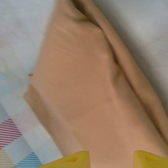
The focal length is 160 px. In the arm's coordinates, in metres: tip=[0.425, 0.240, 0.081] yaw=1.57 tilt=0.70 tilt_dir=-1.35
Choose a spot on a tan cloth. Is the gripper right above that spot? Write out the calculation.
Tan cloth: at (98, 101)
Spot straight below the gripper: (154, 112)
Offset right in the image ≈ -0.057 m
Offset up in the image ≈ -0.013 m (as if seen from straight overhead; perspective puts the point's pixel above the landing spot)
Image right, in the arm's axes = (cos(yaw), sin(yaw)) = (cos(1.57), sin(1.57)) = (0.001, 1.000)
Image up, in the arm's axes = (-sin(yaw), cos(yaw)) = (-1.000, 0.001)
Move = offset right · image right + offset up · image up = -0.057 · (0.001, 1.000) + (-0.013) · (-1.000, 0.001) = (0.013, -0.057) m
Goal = tip + move = (0.425, 0.240) + (0.013, -0.057) = (0.438, 0.183) m
Distance to move = √(0.013² + (-0.057)²) = 0.058 m
Lined up (within 0.02 m)? 0.058 ≥ 0.02, so no
